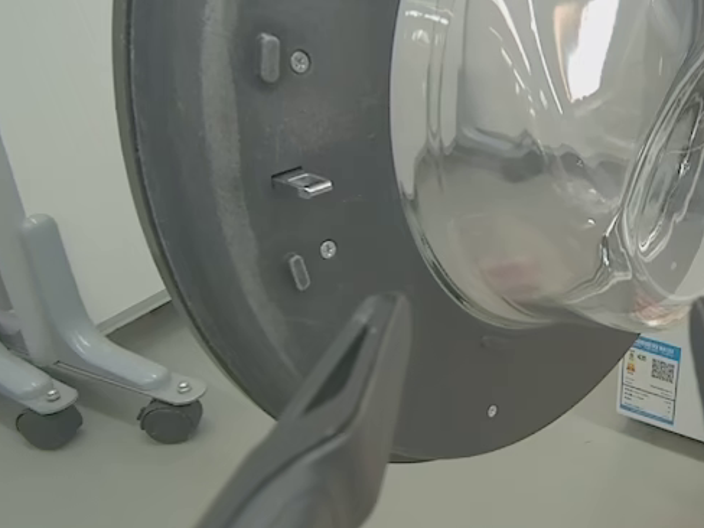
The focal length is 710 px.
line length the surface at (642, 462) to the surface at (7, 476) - 57 centimeters
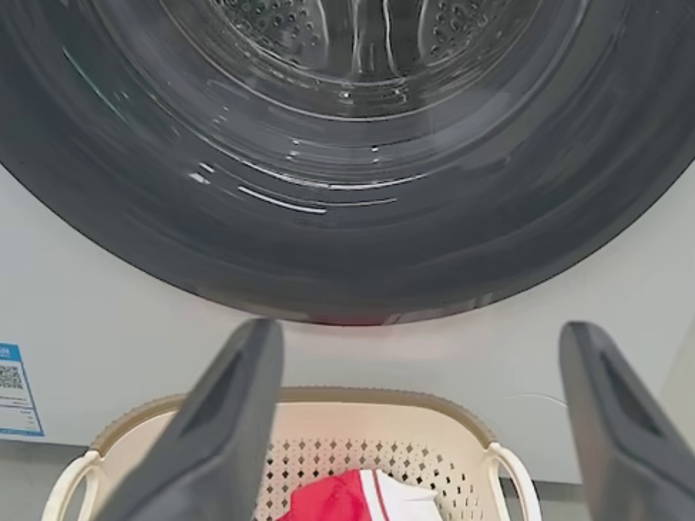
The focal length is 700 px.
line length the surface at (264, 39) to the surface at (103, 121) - 11 centimeters
